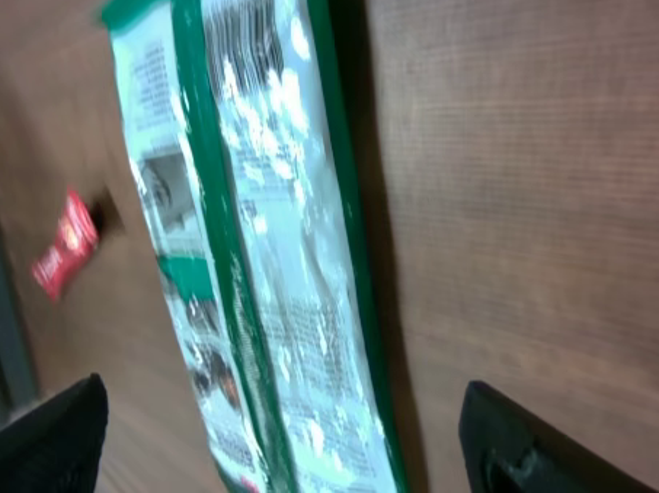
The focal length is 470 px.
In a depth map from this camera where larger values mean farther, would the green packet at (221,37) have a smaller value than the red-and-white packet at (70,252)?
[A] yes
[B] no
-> A
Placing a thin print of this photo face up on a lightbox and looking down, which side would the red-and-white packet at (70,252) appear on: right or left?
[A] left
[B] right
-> A
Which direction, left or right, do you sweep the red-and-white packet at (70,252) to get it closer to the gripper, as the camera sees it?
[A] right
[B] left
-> A
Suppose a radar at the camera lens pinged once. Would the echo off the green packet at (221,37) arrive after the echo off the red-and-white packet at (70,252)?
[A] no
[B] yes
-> A
